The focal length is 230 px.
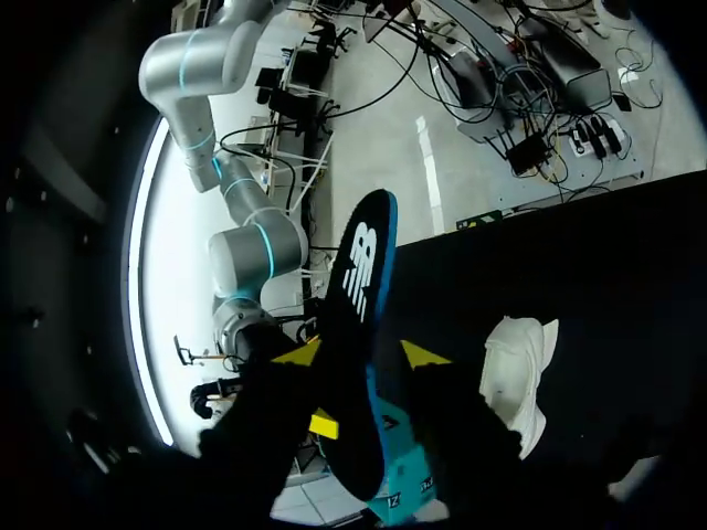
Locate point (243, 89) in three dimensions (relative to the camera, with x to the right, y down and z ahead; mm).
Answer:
(-1862, -2774, 2680)

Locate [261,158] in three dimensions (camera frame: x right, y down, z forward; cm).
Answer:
(-126.3, -133.2, 264.4)

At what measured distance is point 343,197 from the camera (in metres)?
2.46

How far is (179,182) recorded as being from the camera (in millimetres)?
2324

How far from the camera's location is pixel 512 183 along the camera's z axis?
2.838 ft

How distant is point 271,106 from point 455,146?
2305 millimetres

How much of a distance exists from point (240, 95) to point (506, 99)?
12.305 ft

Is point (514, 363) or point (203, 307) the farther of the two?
point (203, 307)

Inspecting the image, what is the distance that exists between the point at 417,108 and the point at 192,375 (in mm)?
3718

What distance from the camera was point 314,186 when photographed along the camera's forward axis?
323.4 centimetres

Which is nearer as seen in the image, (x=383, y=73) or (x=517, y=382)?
(x=517, y=382)

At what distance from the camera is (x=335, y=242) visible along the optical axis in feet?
8.62

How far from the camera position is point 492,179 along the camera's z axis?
984mm

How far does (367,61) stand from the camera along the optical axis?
2.00 metres

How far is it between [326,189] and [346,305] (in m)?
2.90

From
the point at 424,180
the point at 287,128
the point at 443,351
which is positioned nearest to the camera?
the point at 443,351

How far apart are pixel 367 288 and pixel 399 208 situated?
1.62 metres

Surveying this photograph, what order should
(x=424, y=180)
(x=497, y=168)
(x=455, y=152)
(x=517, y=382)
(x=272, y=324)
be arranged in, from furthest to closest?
1. (x=424, y=180)
2. (x=455, y=152)
3. (x=497, y=168)
4. (x=272, y=324)
5. (x=517, y=382)

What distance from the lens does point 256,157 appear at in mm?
2695

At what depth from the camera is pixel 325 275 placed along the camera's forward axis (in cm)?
290.2

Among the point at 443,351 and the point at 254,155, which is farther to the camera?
the point at 254,155

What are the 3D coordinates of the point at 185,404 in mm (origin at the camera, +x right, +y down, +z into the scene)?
(-2283, 1902, 1969)

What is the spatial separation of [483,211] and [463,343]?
93.6 cm
